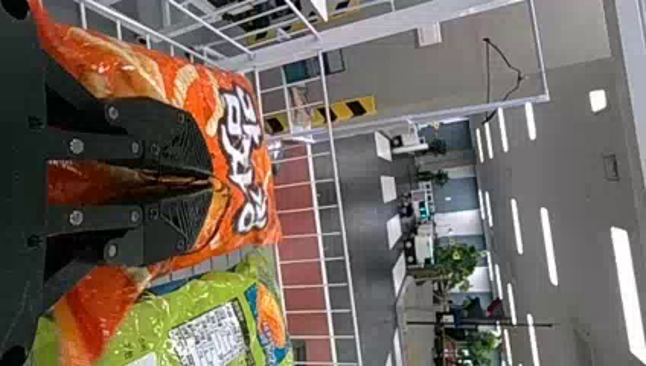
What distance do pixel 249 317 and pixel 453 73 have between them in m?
1.882

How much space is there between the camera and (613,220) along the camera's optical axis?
334.9 centimetres

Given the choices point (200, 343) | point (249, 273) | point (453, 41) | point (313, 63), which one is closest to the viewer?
point (200, 343)

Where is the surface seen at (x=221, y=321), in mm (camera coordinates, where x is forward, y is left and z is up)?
(218, 67, -92)

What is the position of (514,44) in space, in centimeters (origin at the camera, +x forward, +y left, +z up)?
(170.2, -99.4, 71.1)

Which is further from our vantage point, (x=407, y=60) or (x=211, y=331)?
(x=407, y=60)

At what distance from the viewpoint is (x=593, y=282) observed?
153.01 inches

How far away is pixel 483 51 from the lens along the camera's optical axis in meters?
1.757

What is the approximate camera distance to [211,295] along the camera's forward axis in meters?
0.217

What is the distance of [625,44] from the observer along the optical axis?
0.256 m

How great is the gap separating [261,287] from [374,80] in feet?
6.106

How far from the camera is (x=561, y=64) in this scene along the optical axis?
1642 millimetres

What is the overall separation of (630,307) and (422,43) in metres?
3.255

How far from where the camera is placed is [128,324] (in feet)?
0.529

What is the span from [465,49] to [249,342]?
194.4cm

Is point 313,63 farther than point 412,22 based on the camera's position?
Yes

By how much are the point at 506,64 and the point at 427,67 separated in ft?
1.305

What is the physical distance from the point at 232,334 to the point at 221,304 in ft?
0.073

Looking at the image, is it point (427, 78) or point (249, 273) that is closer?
point (249, 273)

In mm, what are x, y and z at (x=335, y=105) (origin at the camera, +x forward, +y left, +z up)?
(2032, -79, 465)

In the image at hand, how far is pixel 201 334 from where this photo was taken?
19.8cm

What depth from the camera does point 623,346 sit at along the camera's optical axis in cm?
339.1

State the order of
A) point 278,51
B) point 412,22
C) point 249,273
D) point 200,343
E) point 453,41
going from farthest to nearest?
point 453,41
point 278,51
point 412,22
point 249,273
point 200,343
